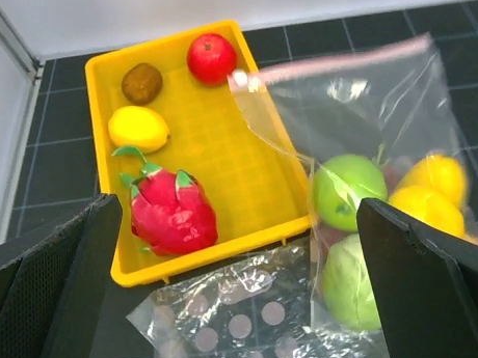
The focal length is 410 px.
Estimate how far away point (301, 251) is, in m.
0.500
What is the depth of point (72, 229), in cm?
11.1
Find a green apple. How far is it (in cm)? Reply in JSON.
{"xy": [347, 179], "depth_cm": 39.4}
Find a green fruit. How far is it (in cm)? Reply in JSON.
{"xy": [345, 280], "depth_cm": 37.3}
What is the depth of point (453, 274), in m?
0.083
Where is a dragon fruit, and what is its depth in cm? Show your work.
Position in the image: (175, 220)
Opposite edges: (131, 205), (202, 188)
Apparent size = sqrt((202 - 131)^2 + (205 - 188)^2) = 73 px
Physical size ≈ 8.2 cm
Distance from the camera = focal length * physical size / apparent size = 410 * 8.2 / 73 = 46.1 cm
